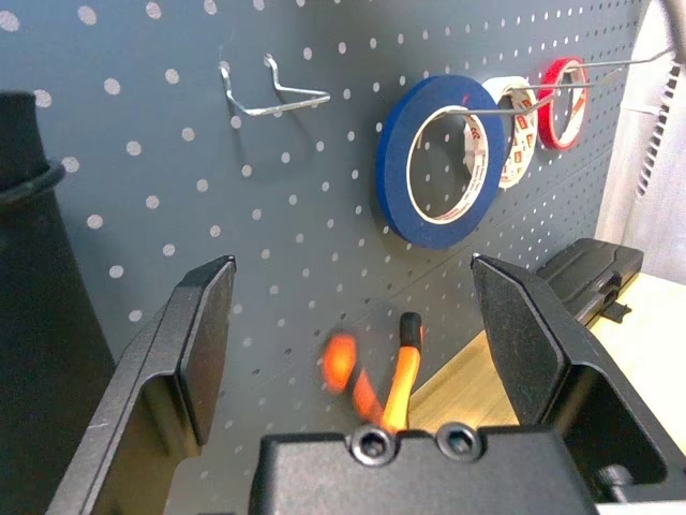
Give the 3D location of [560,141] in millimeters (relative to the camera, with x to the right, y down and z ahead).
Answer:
(226, -123, 436)

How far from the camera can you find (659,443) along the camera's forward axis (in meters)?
0.067

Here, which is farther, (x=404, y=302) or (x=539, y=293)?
(x=404, y=302)

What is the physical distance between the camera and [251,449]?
271 millimetres

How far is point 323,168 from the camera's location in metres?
0.247

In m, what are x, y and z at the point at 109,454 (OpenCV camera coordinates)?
(-0.036, 0.030, 0.065)

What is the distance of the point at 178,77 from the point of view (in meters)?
0.179

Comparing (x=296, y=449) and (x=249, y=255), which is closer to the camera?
(x=296, y=449)

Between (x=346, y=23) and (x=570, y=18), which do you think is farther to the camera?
(x=570, y=18)

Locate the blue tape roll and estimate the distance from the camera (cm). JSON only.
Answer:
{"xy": [392, 173], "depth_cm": 26.0}

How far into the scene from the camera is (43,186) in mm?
149

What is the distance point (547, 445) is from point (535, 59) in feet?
1.313

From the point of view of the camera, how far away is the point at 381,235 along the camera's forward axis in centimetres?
29.9

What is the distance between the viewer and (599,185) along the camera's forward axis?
1.953ft

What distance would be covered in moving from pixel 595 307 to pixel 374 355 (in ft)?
0.889

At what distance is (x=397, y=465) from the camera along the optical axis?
5.8 cm

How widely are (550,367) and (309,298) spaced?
0.193 m

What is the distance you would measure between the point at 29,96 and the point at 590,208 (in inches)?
25.36
